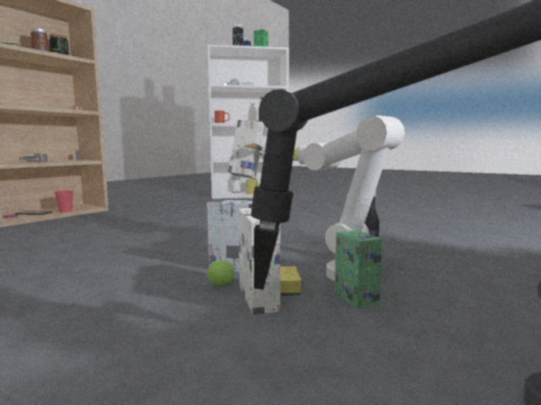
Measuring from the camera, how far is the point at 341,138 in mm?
1023

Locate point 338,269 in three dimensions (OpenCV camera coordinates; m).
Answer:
(0.165, 0.163, 0.902)

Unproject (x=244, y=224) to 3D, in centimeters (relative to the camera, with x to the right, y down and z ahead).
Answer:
(-6.0, 5.2, 86.0)

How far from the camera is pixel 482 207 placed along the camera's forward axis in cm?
213.7

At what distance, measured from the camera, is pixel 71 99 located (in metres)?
2.110

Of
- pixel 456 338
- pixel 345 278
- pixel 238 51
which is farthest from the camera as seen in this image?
pixel 238 51

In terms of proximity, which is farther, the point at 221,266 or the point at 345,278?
the point at 221,266

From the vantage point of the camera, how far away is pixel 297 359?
0.643m

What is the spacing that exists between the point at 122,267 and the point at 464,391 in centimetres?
93.0

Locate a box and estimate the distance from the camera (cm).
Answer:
[357,267], 82.4 cm

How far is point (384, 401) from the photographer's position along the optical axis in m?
0.537

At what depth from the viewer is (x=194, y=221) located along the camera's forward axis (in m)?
1.788

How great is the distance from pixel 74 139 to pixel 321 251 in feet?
5.426

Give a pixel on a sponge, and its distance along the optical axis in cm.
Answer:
(290,281), 90.5 cm

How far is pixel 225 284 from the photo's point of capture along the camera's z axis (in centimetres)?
96.3

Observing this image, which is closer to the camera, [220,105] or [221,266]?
[221,266]

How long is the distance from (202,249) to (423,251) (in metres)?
0.765

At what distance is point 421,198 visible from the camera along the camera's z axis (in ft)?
8.212

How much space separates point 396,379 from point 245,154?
815 mm
